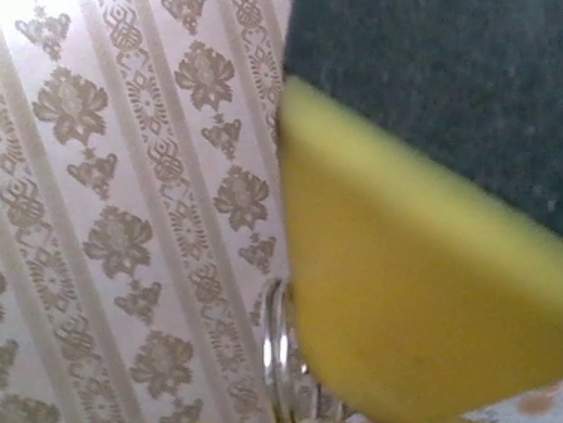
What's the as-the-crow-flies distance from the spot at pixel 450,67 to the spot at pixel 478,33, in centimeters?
Looks like 0.3 cm.
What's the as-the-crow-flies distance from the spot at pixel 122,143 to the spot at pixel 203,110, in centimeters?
Looks like 9.4 cm.
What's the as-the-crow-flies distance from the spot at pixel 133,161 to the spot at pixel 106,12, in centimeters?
Looks like 14.6 cm.
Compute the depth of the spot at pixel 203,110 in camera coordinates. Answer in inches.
The camera is 24.8 in from the spot at pixel 203,110.
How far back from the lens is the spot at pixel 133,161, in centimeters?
It's roughly 59.5 cm from the lens.
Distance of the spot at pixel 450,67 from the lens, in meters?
Maybe 0.042 m.
